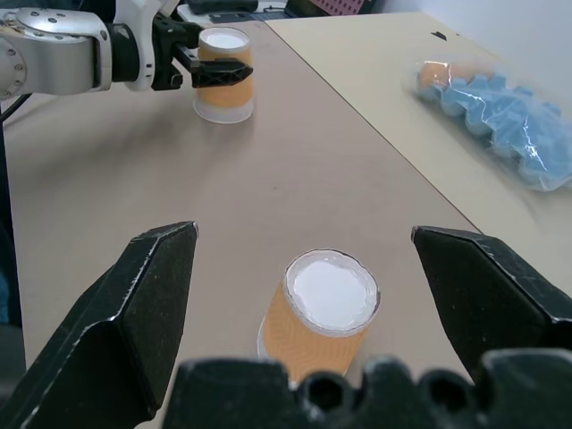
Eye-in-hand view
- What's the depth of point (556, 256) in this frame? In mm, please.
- 352 mm
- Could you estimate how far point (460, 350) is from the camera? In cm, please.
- 7.9 cm
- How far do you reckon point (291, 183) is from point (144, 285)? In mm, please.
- 300 mm
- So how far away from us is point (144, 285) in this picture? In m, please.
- 0.064 m
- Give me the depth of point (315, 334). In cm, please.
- 18.5 cm
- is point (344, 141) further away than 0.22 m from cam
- yes
